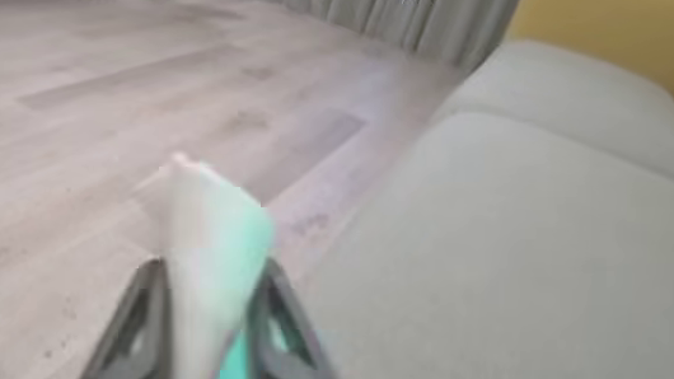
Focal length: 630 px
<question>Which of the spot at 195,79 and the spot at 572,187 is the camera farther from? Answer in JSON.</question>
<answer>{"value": "spot at 195,79"}</answer>
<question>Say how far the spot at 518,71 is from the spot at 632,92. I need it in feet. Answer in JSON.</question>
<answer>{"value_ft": 1.2}</answer>
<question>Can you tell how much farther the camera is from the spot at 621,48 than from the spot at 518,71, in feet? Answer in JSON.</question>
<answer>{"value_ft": 1.9}</answer>
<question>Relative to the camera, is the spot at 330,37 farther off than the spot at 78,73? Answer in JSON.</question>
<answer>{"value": true}</answer>
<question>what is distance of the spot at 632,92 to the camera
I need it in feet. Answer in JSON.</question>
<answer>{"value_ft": 6.3}</answer>
